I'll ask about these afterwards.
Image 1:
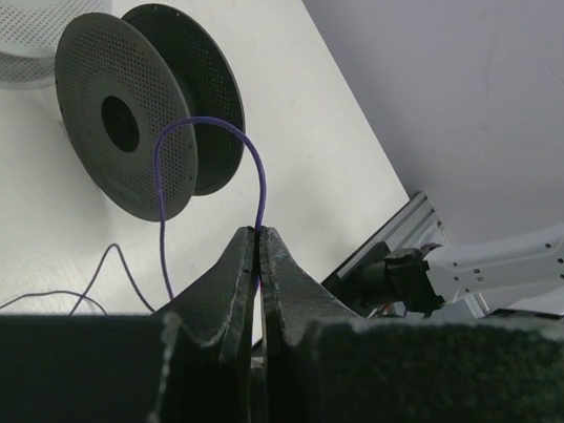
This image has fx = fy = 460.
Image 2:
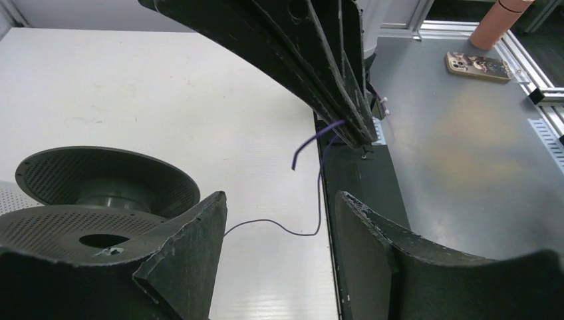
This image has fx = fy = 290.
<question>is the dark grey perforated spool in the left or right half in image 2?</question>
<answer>Left.</answer>
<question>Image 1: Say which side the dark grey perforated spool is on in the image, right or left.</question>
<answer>Left.</answer>
